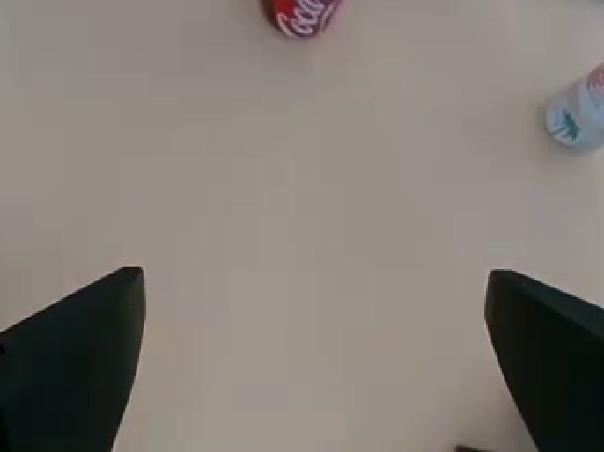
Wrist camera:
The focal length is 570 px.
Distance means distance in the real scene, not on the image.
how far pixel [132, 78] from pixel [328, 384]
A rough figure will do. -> 27 cm
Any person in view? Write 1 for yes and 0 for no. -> 0
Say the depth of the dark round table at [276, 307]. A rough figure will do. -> dark round table not visible
